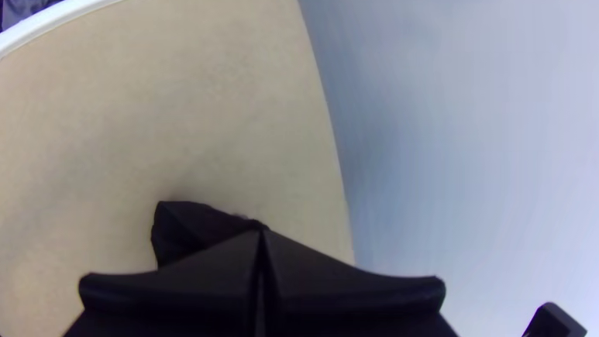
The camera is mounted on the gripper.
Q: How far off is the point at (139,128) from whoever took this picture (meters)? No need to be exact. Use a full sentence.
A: The distance between the lens and the point at (139,128) is 0.22 m.
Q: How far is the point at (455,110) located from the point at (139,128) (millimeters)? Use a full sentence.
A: As the crow flies, the point at (455,110) to the point at (139,128) is 394 mm.
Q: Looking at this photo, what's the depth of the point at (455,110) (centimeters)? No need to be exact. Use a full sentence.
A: From the lens, the point at (455,110) is about 33 cm away.
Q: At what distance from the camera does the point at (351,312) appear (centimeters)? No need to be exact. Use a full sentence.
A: The distance between the lens and the point at (351,312) is 4 cm.
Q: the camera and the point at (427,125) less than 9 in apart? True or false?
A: false
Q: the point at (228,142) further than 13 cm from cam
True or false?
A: true
